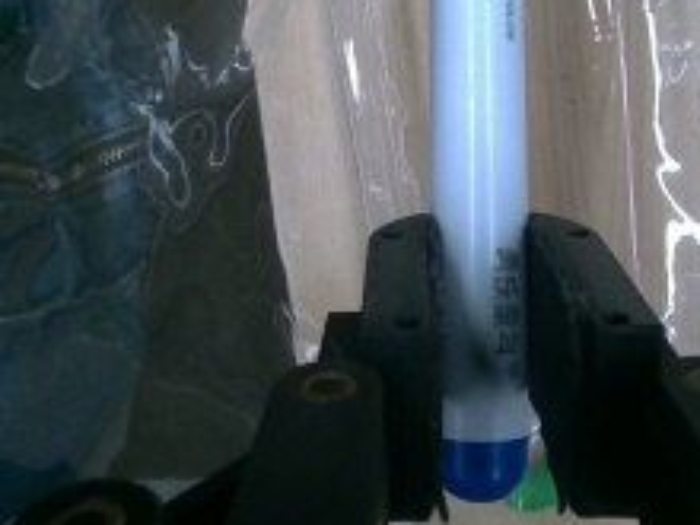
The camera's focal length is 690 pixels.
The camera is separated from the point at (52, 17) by 28 centimetres.
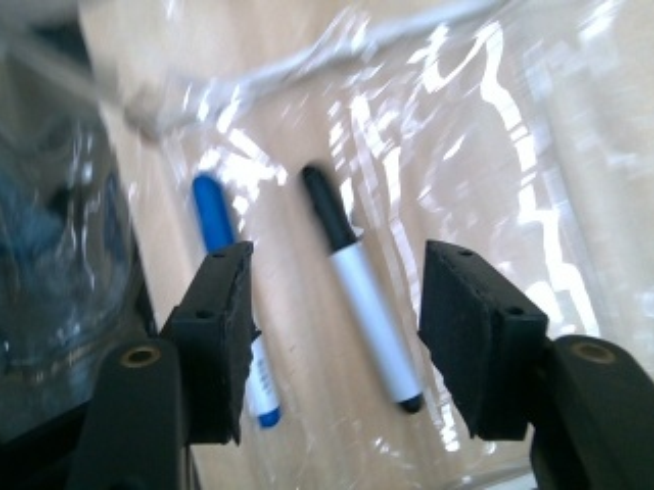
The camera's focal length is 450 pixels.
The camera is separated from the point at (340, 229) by 23 centimetres.
